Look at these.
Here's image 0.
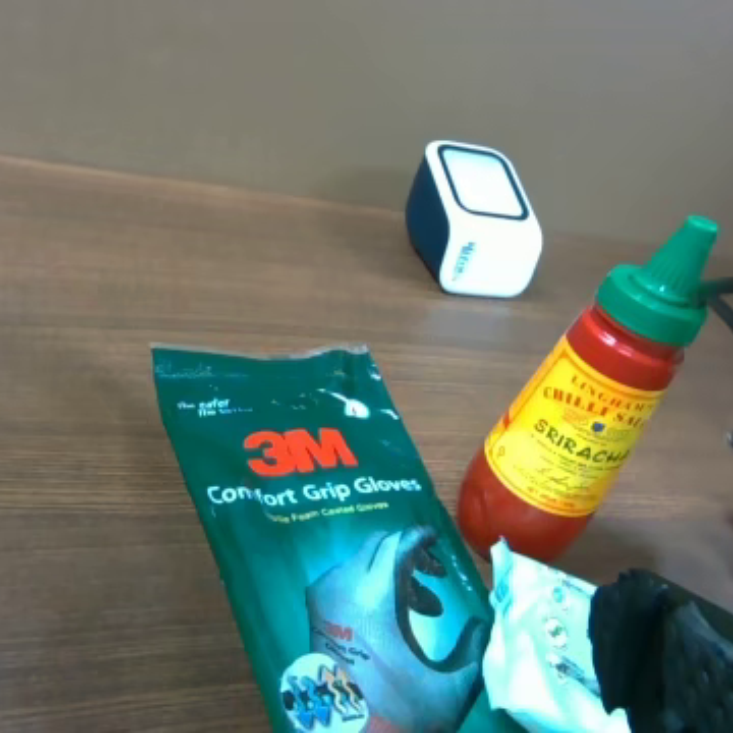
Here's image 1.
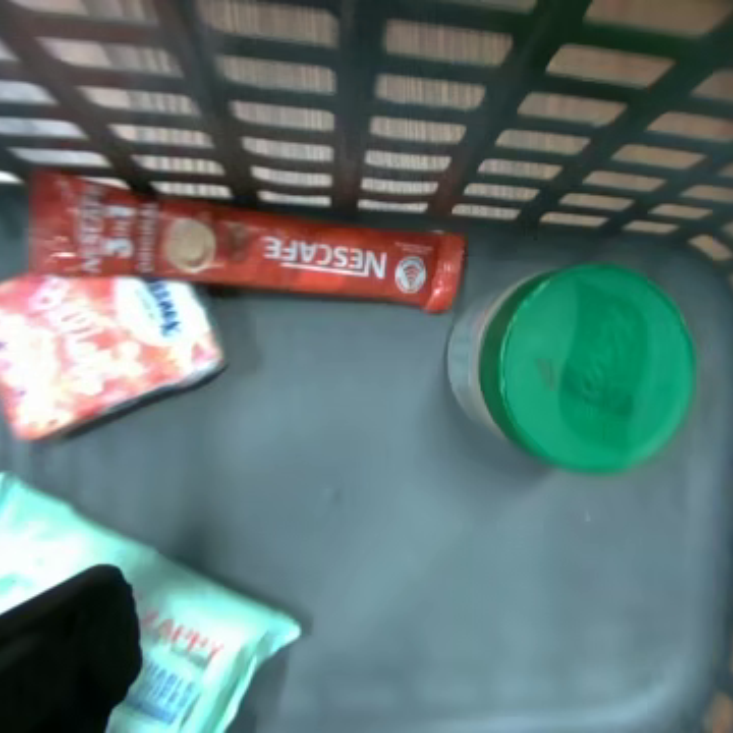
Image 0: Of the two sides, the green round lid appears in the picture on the right.
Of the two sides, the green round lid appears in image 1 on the right.
